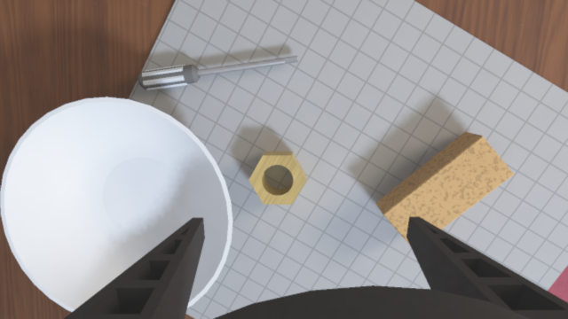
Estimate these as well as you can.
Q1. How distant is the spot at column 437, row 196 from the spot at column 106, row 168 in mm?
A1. 262

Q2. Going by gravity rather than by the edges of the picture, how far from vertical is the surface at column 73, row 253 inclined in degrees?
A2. 38

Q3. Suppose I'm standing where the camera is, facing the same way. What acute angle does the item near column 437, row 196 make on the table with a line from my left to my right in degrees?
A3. 42

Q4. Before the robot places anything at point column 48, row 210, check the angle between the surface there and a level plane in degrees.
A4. 53

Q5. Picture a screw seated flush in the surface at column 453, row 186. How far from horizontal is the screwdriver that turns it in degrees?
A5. 90

